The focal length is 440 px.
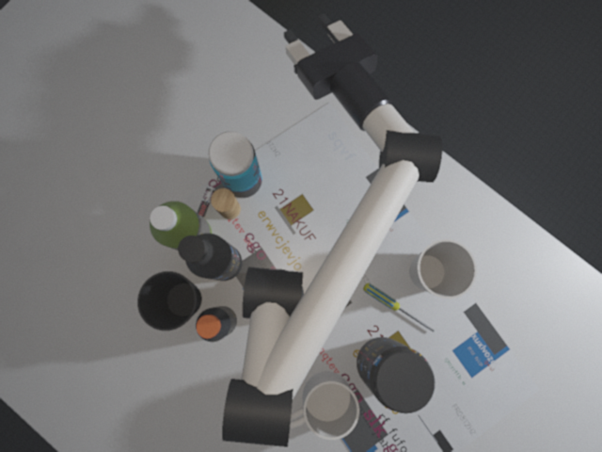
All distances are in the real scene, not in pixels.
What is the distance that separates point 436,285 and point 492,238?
0.409ft

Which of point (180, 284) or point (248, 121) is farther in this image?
point (248, 121)

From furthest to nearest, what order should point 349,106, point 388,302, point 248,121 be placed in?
point 248,121, point 388,302, point 349,106

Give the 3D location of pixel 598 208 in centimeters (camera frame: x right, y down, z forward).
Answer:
(98.2, -5.7, 146.7)

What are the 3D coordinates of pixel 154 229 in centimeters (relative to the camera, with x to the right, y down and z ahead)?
(-19.5, 0.4, 59.2)

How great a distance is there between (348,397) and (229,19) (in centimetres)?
67.1

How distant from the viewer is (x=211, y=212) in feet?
2.410

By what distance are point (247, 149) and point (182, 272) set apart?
9.81 inches

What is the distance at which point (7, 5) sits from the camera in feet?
2.578

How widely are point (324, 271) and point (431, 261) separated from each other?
11.83 inches

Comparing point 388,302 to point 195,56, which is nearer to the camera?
point 388,302

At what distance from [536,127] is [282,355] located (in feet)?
4.626

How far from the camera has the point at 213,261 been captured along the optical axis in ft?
1.804

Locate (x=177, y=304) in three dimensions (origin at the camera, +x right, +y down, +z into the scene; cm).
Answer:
(-19.7, 12.5, 70.9)

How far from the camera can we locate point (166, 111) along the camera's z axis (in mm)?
761

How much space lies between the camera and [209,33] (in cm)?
78.3

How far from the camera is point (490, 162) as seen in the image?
1.485m

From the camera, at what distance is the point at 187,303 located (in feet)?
2.329

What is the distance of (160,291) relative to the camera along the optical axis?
0.679 m

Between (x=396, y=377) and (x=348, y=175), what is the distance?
0.337 m

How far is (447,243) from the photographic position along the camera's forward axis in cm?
64.6

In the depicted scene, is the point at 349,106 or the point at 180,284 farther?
the point at 180,284

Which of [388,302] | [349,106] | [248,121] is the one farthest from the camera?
[248,121]
